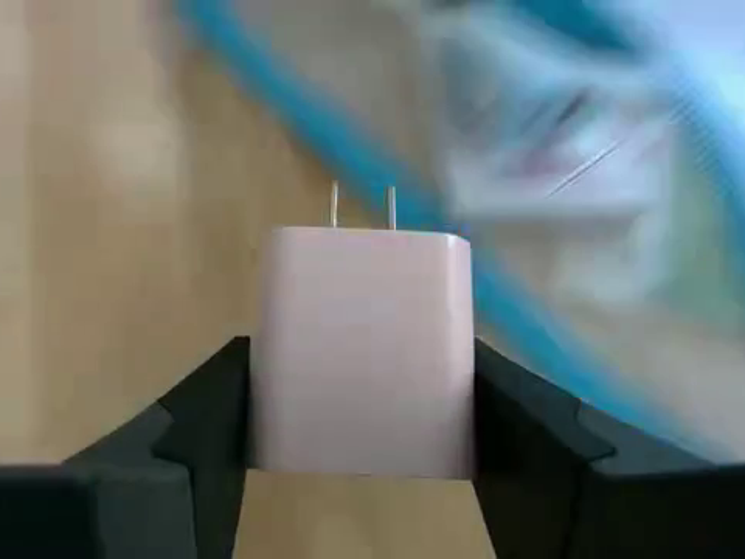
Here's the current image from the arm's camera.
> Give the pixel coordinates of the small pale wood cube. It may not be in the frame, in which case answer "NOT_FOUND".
NOT_FOUND
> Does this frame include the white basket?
no
